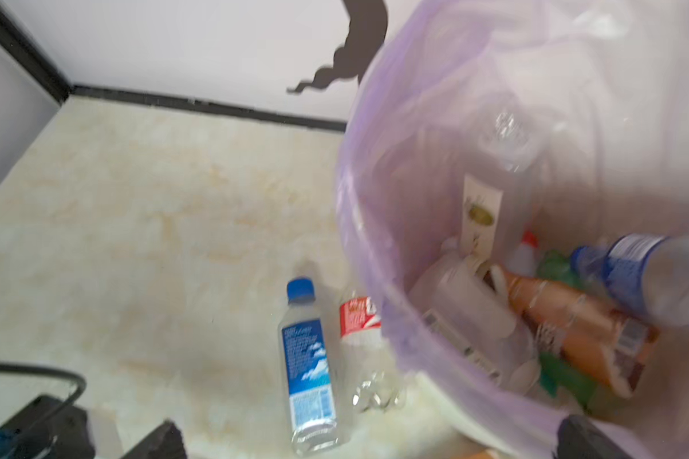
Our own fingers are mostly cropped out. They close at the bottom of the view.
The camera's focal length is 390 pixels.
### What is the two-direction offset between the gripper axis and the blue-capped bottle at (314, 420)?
4.7 centimeters to the left, 22.4 centimeters down

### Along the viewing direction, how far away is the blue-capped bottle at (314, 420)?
approximately 35.1 centimeters

